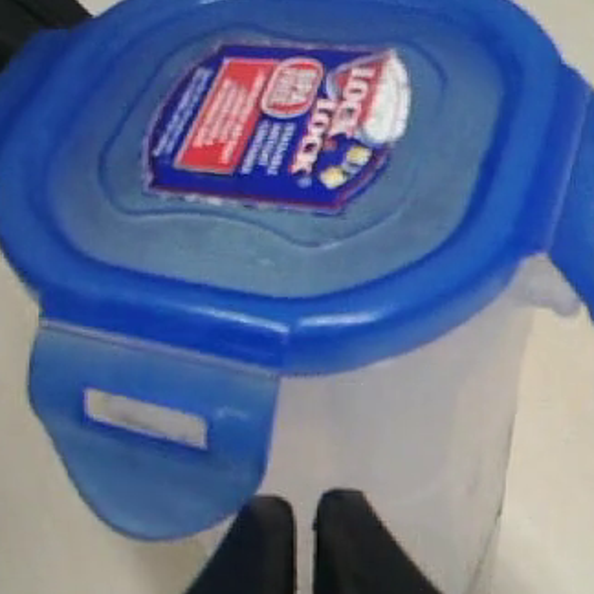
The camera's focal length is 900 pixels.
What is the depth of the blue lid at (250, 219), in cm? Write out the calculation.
Actual span ~ 7.9 cm
Edge pixels: (42, 318), (569, 68)
Span in pixels = sqrt((569 - 42)**2 + (318 - 68)**2) = 583 px
Distance from the camera = focal length * actual span / span in pixels = 900 * 7.9 / 583 = 12.2 cm
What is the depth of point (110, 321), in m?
0.111
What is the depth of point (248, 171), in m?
0.119
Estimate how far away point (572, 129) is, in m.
0.118
